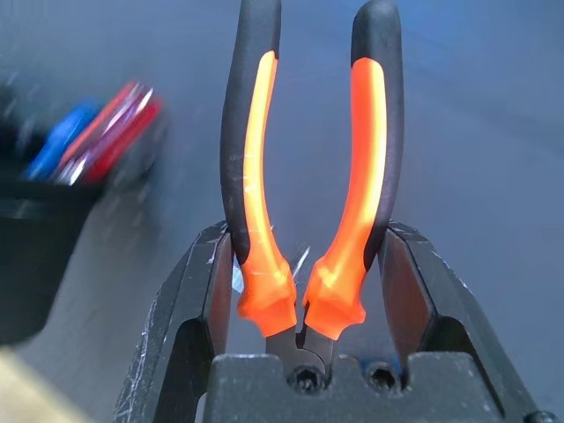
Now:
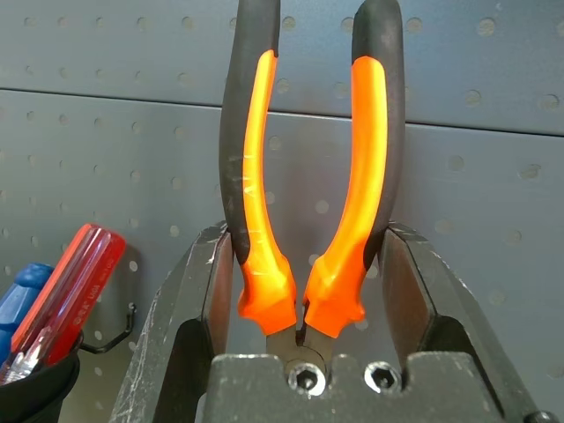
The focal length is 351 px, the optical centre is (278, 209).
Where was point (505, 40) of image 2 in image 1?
[509, 33]
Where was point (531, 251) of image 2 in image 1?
[462, 203]
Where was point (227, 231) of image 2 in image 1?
on the gripper
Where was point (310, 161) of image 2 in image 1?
[327, 86]
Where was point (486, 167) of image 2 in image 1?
[455, 132]
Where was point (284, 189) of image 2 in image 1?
[300, 103]
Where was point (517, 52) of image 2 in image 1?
[514, 46]
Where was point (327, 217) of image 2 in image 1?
[326, 135]
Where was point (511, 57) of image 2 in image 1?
[508, 48]
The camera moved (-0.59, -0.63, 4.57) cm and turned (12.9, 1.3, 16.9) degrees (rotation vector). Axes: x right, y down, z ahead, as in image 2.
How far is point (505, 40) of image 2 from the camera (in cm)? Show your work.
Match in image 1: (509, 33)
Lens distortion: small
Without the rotation = (509, 33) rotated by (-12.9, -1.3, -16.9) degrees = (433, 74)
Parallax in x = 433 - 505 = -72 px
Pixels from centre = 433 - 278 = 155 px
Depth = (focal length · move right - pixels from centre · move ahead) / parallax = (351 · (-0.59) - 155 · 4.57) / (-72) = (-207.09 - 708.35) / (-72) = -915.44 / (-72) = 12.7 cm
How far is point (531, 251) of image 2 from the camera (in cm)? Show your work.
Match in image 1: (462, 203)
Lens distortion: small
Without the rotation = (462, 203) rotated by (-12.9, -1.3, -16.9) degrees = (455, 229)
Parallax in x = 455 - 531 = -76 px
Pixels from centre = 455 - 278 = 177 px
Depth = (focal length · move right - pixels from centre · move ahead) / parallax = (351 · (-0.59) - 177 · 4.57) / (-76) = (-207.09 - 808.89) / (-76) = -1015.98 / (-76) = 13.4 cm
